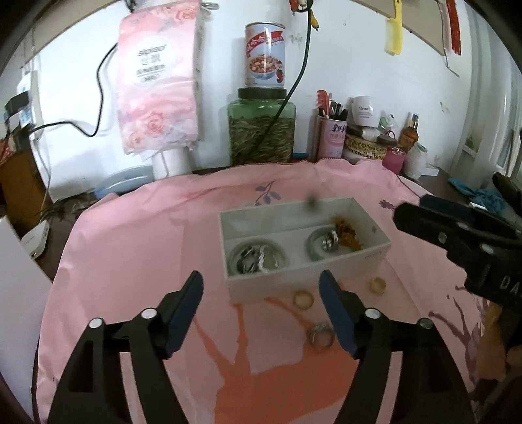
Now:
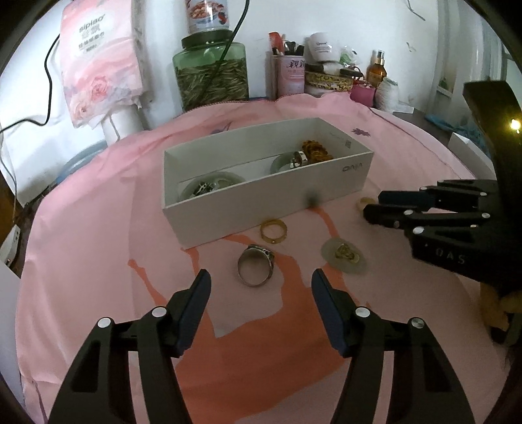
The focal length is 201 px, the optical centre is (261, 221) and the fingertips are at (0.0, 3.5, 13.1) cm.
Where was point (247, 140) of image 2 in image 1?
[291, 213]
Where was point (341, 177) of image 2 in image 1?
[363, 262]
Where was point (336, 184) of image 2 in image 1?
[359, 267]
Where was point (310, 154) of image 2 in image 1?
[341, 235]
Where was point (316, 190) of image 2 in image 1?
[342, 272]
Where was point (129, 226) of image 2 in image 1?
[178, 269]
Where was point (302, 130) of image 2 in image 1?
[338, 208]
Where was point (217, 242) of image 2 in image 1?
[259, 303]
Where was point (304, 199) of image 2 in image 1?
[331, 277]
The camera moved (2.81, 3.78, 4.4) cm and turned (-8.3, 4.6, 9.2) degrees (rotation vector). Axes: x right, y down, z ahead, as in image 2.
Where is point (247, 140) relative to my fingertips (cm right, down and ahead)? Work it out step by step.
Same point in image 1: (291, 213)
Lens distortion: too large to triangulate
Depth ~ 20.7 cm
Right of the camera ~ -1.5 cm
Down from the camera ~ -8.9 cm
Offset = (right, down, depth) - fingertips = (-1.5, -8.9, 20.7) - (0.0, 3.5, 13.1) = (-1.5, -12.4, 7.6) cm
Between the fingers? no
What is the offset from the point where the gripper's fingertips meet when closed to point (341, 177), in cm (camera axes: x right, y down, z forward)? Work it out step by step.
Same point in image 1: (363, 262)
Lens distortion: too large to triangulate
Depth ~ 16.6 cm
Right of the camera ~ 7.1 cm
Down from the camera ~ -3.9 cm
Offset = (right, down, depth) - fingertips = (7.1, -3.9, 16.6) - (0.0, 3.5, 13.1) = (7.1, -7.4, 3.5) cm
Between the fingers? no
